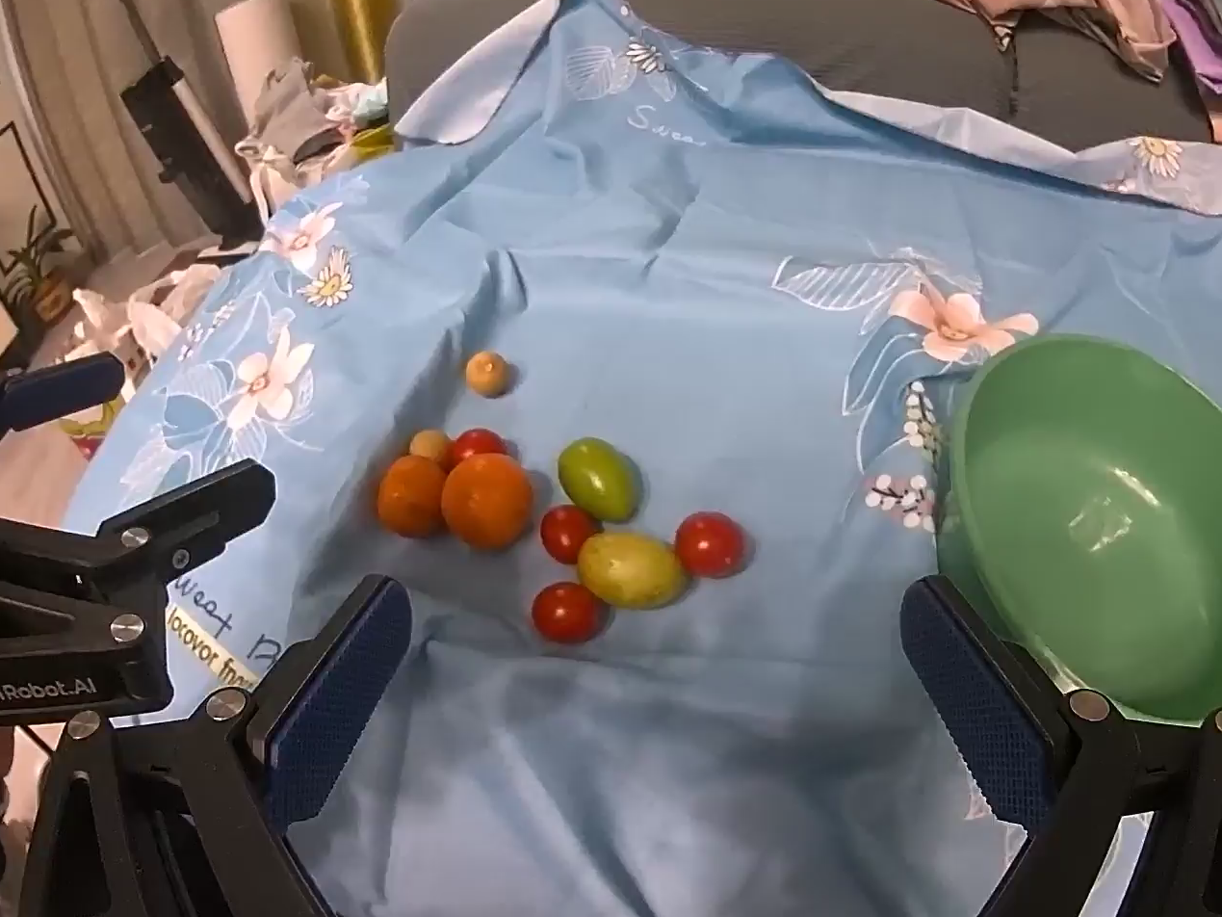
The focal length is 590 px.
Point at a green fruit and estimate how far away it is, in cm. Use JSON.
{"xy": [598, 478], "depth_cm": 27.7}
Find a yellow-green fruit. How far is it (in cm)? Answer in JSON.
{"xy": [630, 568], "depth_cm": 24.0}
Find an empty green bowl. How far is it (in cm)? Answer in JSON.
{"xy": [1117, 526], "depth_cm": 24.9}
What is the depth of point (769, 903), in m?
0.161
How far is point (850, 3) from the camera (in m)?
0.505
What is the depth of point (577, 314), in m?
0.398
